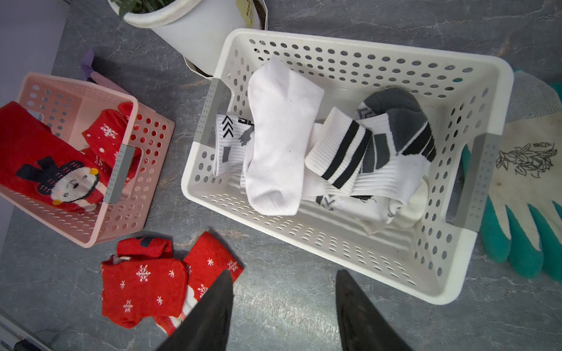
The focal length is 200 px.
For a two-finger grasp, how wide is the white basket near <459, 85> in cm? 20.6
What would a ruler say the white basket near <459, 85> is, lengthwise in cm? 29.3
